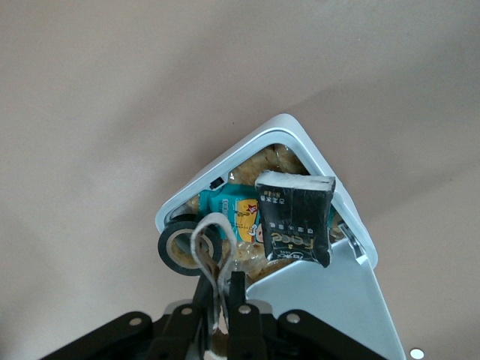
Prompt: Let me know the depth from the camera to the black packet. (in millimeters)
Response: Approximately 203 millimeters

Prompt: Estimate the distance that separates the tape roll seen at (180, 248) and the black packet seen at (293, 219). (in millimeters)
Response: Approximately 112 millimeters

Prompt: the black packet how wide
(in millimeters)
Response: Approximately 48 millimeters

